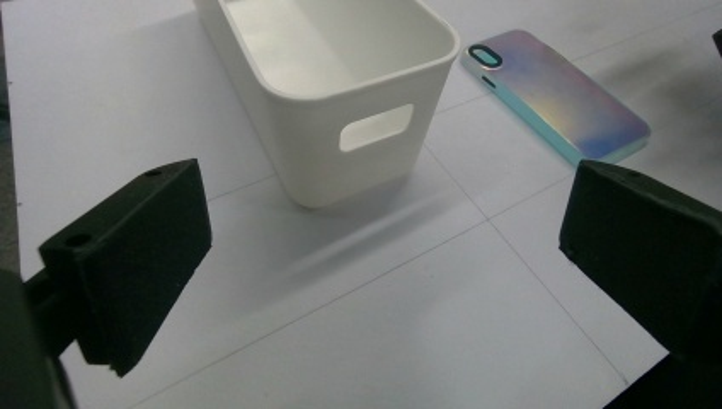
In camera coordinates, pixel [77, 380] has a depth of 6.7 in.
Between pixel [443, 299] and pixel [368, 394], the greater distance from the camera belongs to pixel [443, 299].
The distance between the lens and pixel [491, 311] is 7.9 in.
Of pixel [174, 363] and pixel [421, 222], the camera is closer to pixel [174, 363].
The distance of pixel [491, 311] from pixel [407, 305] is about 1.8 in.
